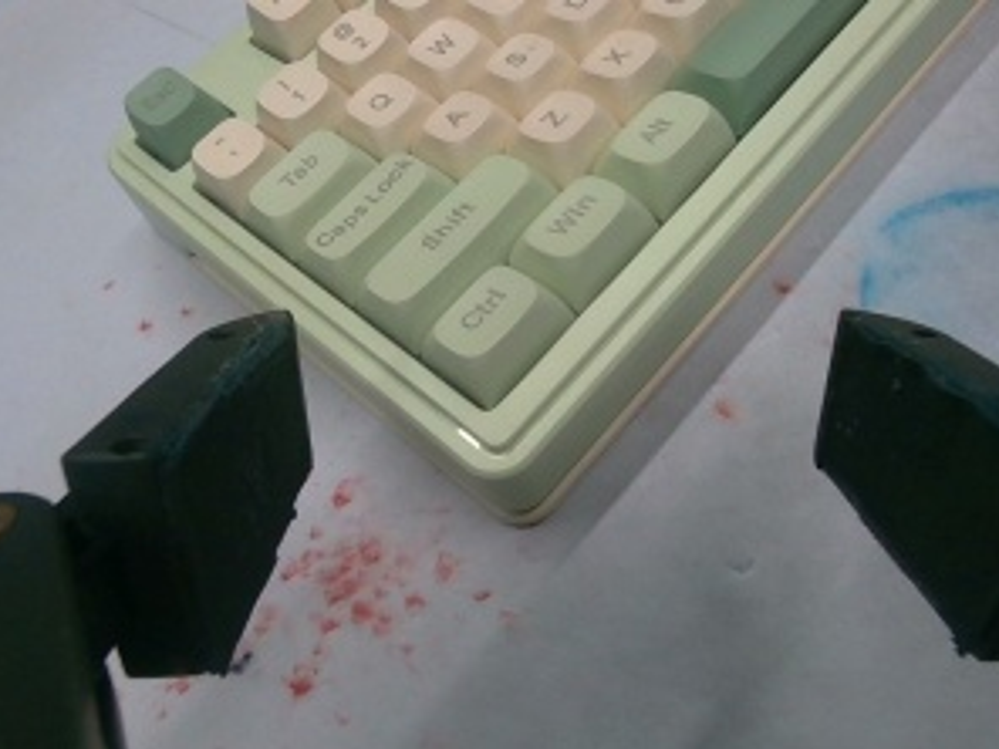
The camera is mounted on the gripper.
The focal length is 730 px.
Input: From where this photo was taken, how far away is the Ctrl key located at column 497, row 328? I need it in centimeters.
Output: About 12.1 cm from the camera.
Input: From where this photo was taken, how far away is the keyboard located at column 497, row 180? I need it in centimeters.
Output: About 13.5 cm from the camera.
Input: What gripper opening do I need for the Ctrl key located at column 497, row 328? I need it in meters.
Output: That'd be about 0.023 m.
